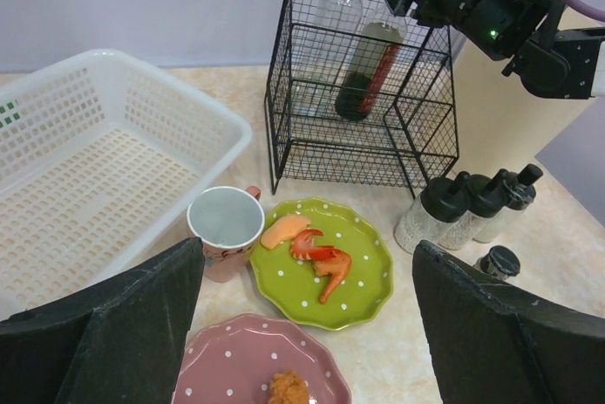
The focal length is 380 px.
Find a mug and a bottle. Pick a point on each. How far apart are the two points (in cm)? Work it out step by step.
Mug: pixel (225, 211), depth ~ 44.2 cm
Bottle: pixel (440, 205), depth ~ 48.7 cm
Difference across the image ~ 26.9 cm
Depth difference = 48.7 - 44.2 = 4.5 cm
Distance = sqrt(difference across the image**2 + depth difference**2) = sqrt(26.9**2 + 4.5**2) = 27.3 cm
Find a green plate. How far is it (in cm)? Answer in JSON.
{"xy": [288, 284], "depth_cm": 47.3}
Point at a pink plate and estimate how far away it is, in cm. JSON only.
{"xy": [253, 346], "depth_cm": 41.3}
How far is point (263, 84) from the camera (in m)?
0.742
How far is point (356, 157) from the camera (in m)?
0.665
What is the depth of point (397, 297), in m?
0.509
